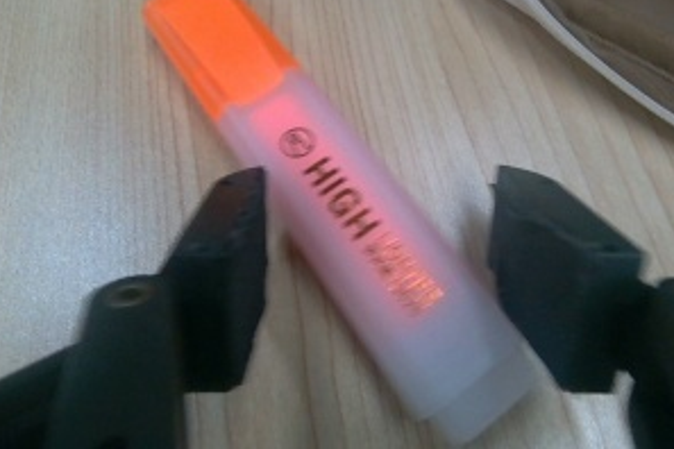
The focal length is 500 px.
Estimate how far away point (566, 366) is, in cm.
7.1
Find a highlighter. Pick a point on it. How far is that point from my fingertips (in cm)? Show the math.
Where the fingertips would meet: pixel (376, 205), depth: about 11.2 cm
Highlighter: pixel (436, 334), depth: about 9.3 cm
Ahead = object depth - fingertip depth = 9.3 - 11.2 = -1.9 cm
Right of the fingertips: about 1.0 cm
Down from the fingertips: about 2.3 cm
Total distance = sqrt(ahead^2 + right^2 + down^2) = sqrt((-1.9)^2 + 1.0^2 + 2.3^2) = 3.1 cm
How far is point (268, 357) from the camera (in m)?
0.102
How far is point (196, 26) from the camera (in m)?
0.120
